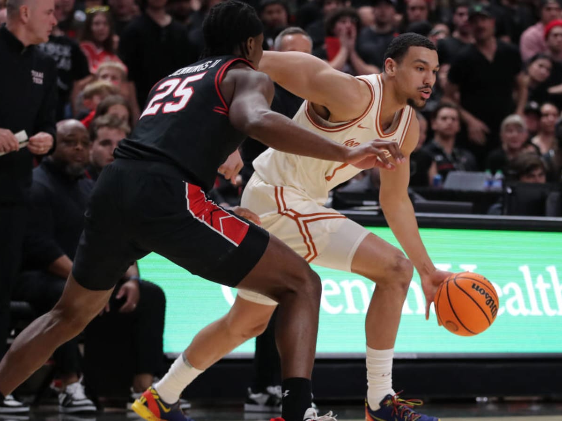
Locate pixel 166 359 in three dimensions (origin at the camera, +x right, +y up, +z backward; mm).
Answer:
(-817, -1067, -13879)

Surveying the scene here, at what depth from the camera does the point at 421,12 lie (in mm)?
26760

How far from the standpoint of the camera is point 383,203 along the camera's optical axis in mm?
11050

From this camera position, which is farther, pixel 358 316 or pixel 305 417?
pixel 358 316

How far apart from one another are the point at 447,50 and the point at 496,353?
1044 cm

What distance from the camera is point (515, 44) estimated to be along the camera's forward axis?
29847 millimetres

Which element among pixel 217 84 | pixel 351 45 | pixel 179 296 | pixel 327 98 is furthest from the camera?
pixel 351 45

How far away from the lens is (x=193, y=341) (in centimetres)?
1084

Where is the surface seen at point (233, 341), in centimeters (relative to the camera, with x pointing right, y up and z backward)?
(-26, -72, -1064)

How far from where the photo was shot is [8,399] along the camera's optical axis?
42.6ft

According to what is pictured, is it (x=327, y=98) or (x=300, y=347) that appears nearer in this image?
(x=300, y=347)

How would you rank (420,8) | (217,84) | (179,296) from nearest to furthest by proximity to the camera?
(217,84) → (179,296) → (420,8)

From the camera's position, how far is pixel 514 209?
17136 millimetres

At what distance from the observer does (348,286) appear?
1458cm

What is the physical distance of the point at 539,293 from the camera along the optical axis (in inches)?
598

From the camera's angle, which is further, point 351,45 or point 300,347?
point 351,45

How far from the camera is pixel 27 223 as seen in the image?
13843 millimetres

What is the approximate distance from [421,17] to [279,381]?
13.7 metres

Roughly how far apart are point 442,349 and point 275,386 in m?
1.72

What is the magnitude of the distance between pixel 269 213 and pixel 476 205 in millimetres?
7640

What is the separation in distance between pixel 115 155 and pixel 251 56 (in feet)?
2.58

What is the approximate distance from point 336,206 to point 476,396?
2016 mm

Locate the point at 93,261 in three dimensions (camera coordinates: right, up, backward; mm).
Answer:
(-844, -229, -8777)
